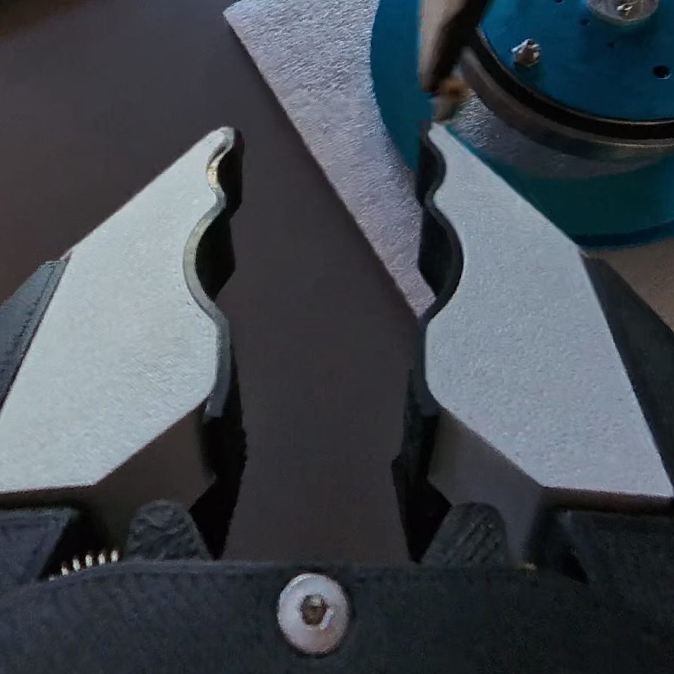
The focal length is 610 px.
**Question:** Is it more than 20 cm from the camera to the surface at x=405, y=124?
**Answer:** Nope.

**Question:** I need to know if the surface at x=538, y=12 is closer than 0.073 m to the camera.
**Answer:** Nope.

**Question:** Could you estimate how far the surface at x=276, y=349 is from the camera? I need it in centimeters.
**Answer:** About 17 cm.

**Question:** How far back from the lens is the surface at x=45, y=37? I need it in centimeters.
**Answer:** About 20 cm.

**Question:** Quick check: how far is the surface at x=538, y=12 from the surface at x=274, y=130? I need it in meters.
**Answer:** About 0.09 m.

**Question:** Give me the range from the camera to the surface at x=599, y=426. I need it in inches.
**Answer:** About 3 in.

